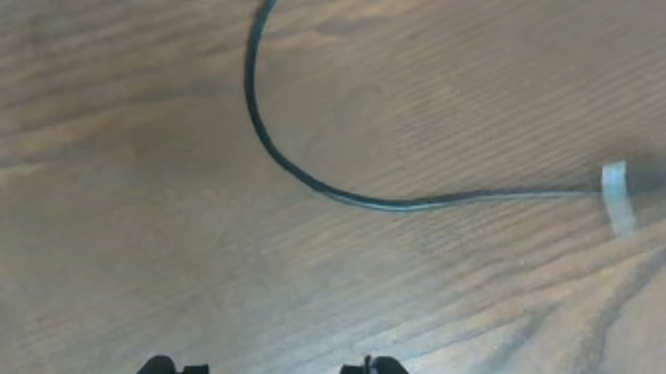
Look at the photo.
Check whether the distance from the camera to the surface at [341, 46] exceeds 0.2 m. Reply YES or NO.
YES
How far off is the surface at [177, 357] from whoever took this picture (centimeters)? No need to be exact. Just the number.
32
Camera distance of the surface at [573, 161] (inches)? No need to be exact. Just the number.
14
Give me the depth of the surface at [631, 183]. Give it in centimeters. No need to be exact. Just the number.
36
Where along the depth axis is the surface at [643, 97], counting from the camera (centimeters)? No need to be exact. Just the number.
38
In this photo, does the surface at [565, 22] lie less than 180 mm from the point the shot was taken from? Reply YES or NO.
NO
